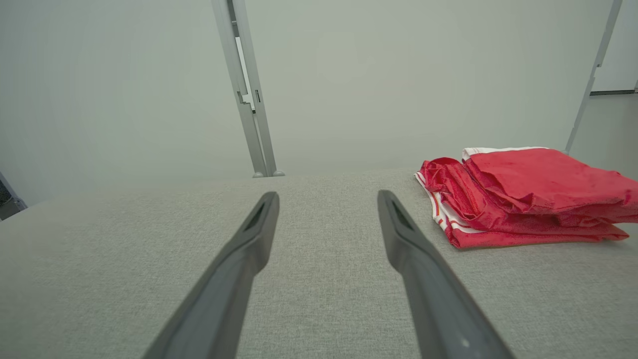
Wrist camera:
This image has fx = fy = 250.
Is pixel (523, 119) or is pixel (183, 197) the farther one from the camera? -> That's pixel (523, 119).
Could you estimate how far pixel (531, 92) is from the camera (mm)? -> 691 mm.
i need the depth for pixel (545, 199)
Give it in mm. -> About 252 mm.
